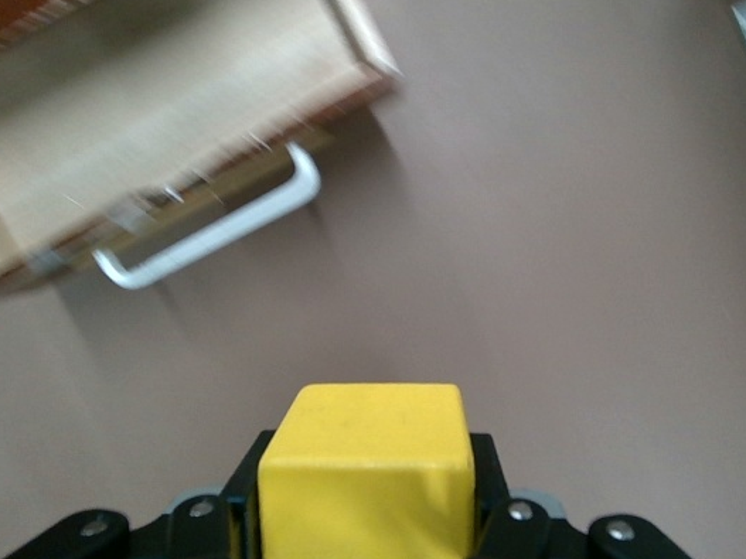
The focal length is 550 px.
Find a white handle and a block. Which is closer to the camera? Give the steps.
White handle: at (303, 184), depth ≈ 38.9 cm
Block: at (365, 470), depth ≈ 12.2 cm
Compare the depths: 12.2 < 38.9
Closer: block
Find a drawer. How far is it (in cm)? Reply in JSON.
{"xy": [152, 105], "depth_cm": 40.2}
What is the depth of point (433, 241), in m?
0.53
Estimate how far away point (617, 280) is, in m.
0.53
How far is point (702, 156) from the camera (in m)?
0.52
